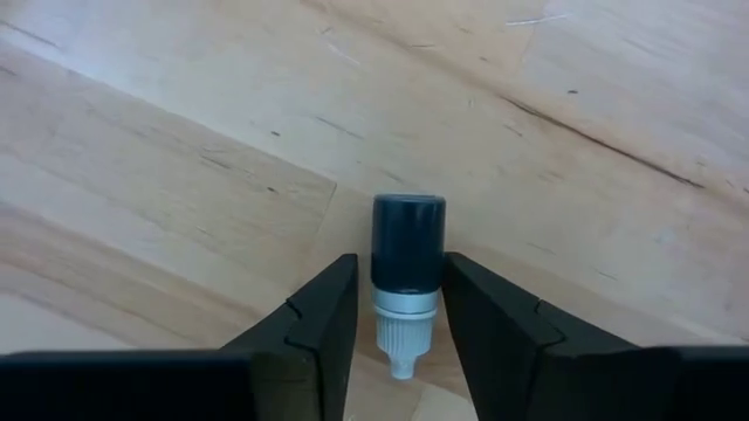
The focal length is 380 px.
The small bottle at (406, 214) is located 1.0 in from the end effector's fingertips.
